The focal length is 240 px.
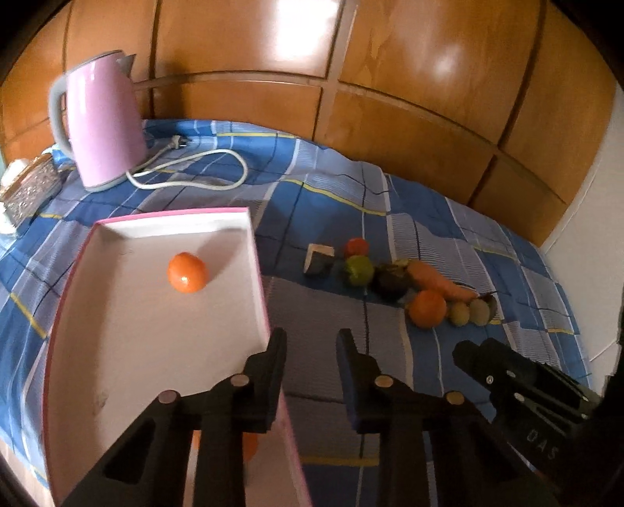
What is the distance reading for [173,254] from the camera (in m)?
0.213

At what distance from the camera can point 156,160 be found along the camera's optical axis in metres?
0.343

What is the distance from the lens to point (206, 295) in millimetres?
194

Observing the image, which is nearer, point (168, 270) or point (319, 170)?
point (168, 270)

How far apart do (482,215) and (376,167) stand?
28.8cm

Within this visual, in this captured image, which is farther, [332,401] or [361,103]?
[361,103]

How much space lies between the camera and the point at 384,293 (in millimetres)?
235

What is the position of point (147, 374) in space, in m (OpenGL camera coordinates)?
(-0.122, -0.077, -0.137)

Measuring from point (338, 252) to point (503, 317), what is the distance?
250mm

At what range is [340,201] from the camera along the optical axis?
0.328 m

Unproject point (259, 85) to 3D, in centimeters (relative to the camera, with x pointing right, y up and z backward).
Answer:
(-9.2, 34.4, -33.6)

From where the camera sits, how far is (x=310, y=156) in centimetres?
39.1

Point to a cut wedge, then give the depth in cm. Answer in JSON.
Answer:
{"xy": [318, 259], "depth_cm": 22.2}

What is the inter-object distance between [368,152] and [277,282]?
35.1 centimetres

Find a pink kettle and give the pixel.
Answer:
(103,121)

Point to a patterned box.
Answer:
(27,191)

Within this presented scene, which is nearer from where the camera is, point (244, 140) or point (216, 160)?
point (216, 160)

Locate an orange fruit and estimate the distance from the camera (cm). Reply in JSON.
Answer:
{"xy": [187, 272], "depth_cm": 17.3}

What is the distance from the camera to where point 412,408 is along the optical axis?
6.2 centimetres

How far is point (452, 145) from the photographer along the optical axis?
1.235 feet

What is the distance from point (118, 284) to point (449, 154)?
1.904 feet
